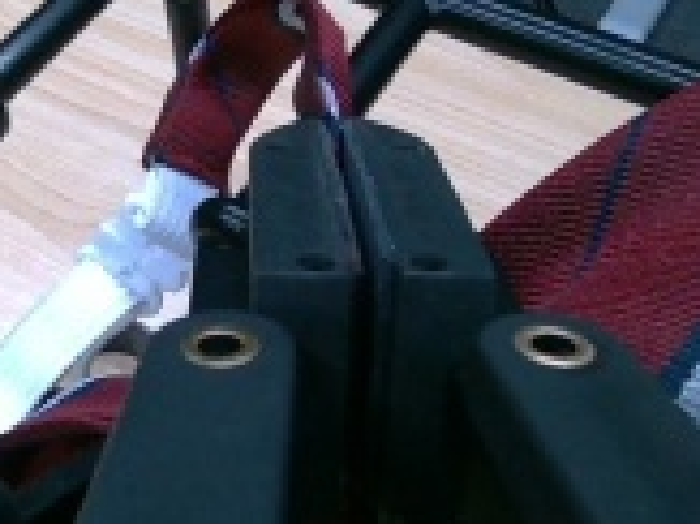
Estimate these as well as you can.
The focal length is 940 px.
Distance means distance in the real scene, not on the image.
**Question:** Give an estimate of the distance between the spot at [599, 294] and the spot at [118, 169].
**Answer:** Roughly 28.9 cm.

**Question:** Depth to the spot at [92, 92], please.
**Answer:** Roughly 38.3 cm.

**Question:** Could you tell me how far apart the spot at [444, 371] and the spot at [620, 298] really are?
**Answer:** Roughly 2.4 cm.

